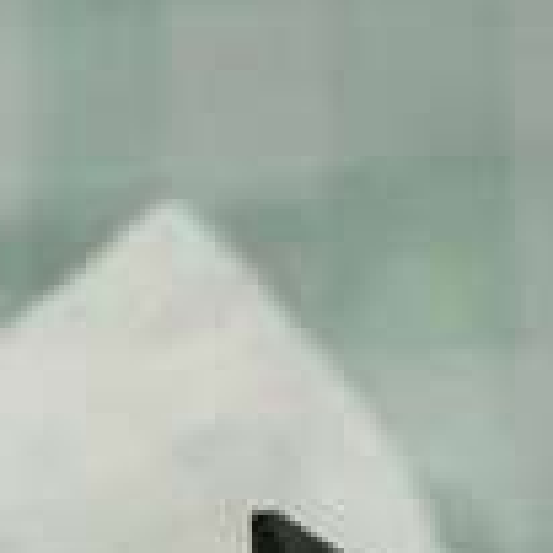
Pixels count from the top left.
Q1. Could you estimate how far the spot at (222, 539) is from the camera?
A1. Looks like 11.5 inches.

Q2. Estimate the distance from the camera to the spot at (40, 303).
A2. Depth: 12.3 inches.

Q3. If you measured straight from the spot at (222, 539) to the spot at (201, 51) with a ruler, what would you get?
A3. Roughly 4.5 inches.

Q4. If you measured straight from the spot at (153, 228) to the spot at (40, 303) with a ruler, what would you get?
A4. They're about 1.5 inches apart.

